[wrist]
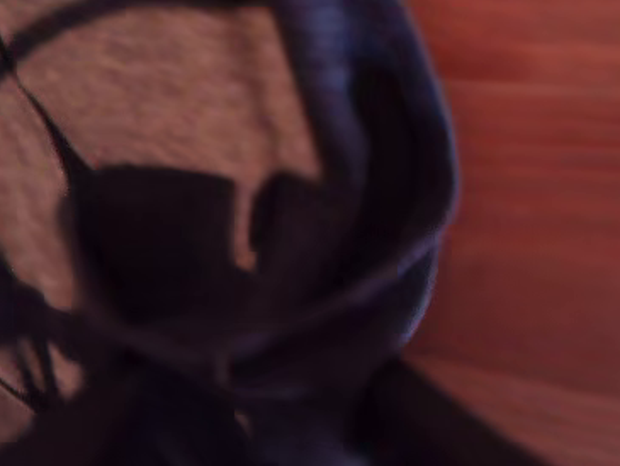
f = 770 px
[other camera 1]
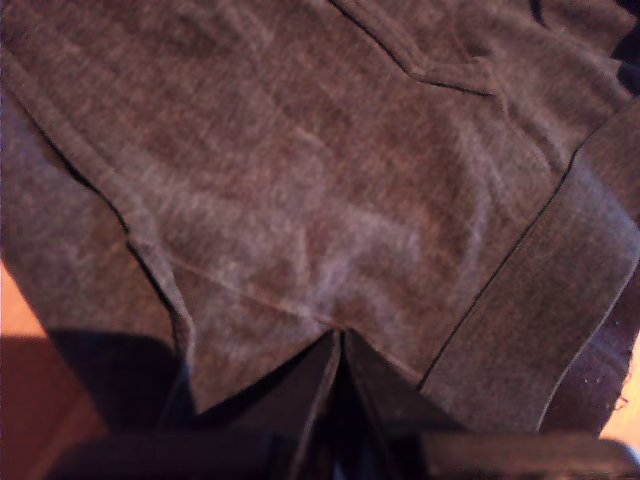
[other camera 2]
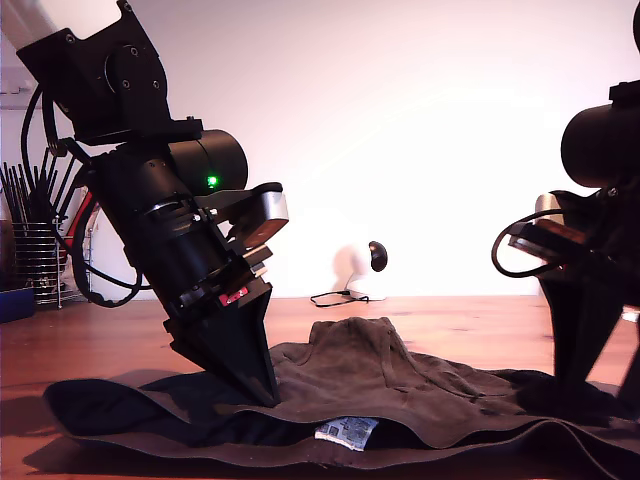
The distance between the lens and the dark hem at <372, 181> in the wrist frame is 12.0 cm.
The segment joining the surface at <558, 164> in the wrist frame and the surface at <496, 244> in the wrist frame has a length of 1.5 cm.
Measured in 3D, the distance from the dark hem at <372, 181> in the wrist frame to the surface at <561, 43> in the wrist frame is 3.3 cm.
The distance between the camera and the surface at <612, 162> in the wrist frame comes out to 11.0 cm.
